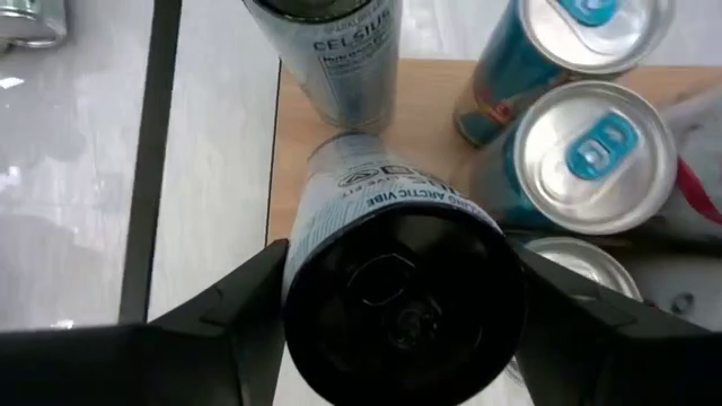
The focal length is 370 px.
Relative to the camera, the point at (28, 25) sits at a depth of 313 millimeters.
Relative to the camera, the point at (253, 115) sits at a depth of 322 millimeters.
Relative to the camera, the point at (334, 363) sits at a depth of 81 millimeters.
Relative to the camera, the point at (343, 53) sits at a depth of 132 millimeters.
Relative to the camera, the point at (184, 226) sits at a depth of 321 millimeters.
